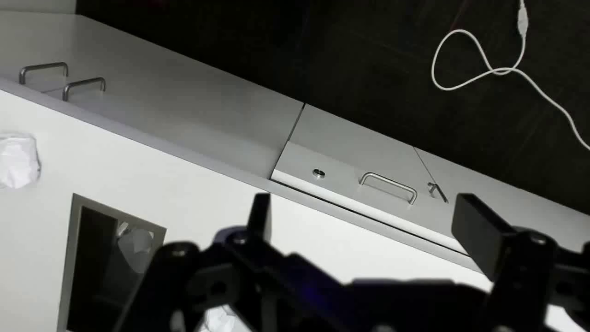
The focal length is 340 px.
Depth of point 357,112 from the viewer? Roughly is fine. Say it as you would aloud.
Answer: One thousand four hundred forty-nine millimetres
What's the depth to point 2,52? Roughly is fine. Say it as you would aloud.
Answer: Seven hundred one millimetres
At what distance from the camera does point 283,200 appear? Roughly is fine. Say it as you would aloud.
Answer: Five hundred forty-four millimetres
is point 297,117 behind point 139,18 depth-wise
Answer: No
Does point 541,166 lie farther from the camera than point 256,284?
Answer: Yes
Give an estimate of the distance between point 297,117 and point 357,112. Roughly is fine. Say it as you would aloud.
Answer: Four hundred seventy-seven millimetres
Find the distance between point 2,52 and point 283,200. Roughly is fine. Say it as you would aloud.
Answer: Six hundred seventy-four millimetres
